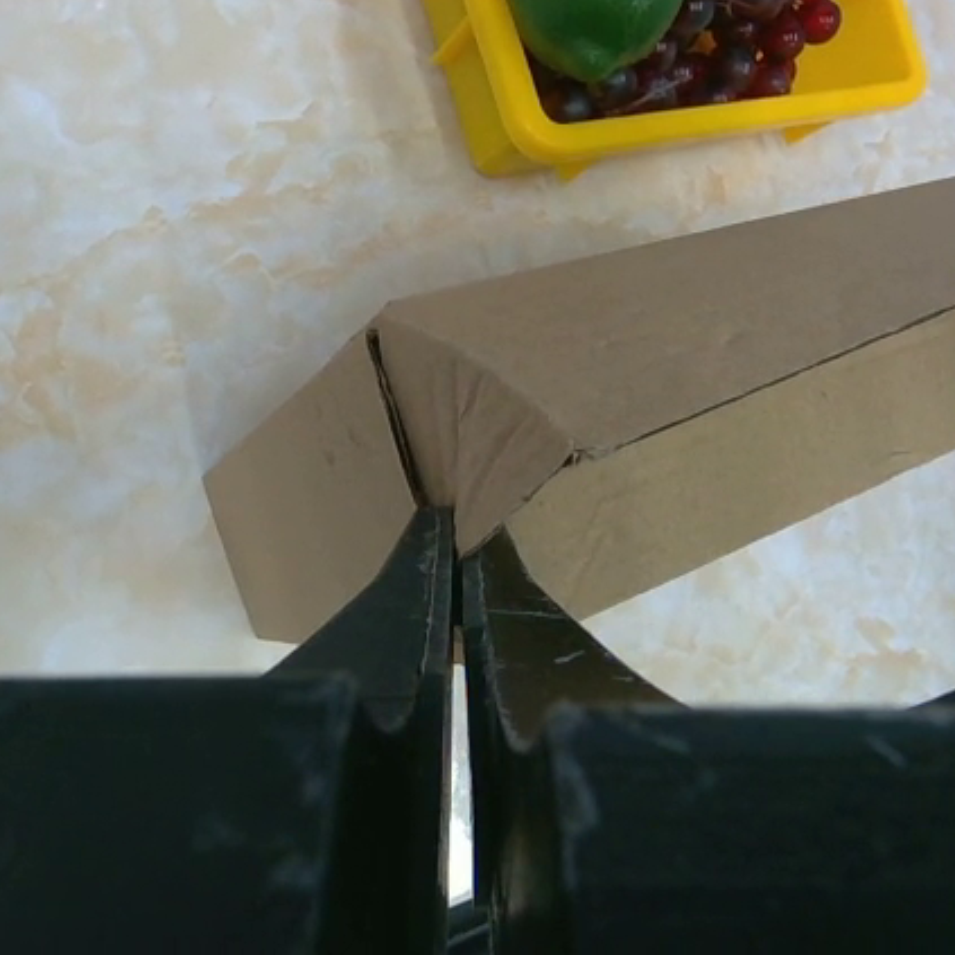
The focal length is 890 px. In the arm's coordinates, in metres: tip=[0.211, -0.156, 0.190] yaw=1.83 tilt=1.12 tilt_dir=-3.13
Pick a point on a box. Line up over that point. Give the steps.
Box: pixel (651, 407)
Where the gripper would land: (331, 546)
Gap right in the picture ≈ 0.020 m
Gap up in the picture ≈ 0.017 m
Picture right, in the arm's axes = (cos(yaw), sin(yaw)) = (cos(1.83), sin(1.83)) = (-0.256, 0.967)
Picture up, in the arm's axes = (-sin(yaw), cos(yaw)) = (-0.967, -0.256)
Move = gap right * picture right + gap up * picture up = 0.020 * (-0.256, 0.967) + 0.017 * (-0.967, -0.256) = (-0.022, 0.015) m
Target = tip + move = (0.211, -0.156) + (-0.022, 0.015) = (0.189, -0.141) m
Length of the move = sqrt((-0.022)^2 + 0.015^2) = 0.027 m
Lined up before moving (within 0.02 m)? 0.027 >= 0.02, so no
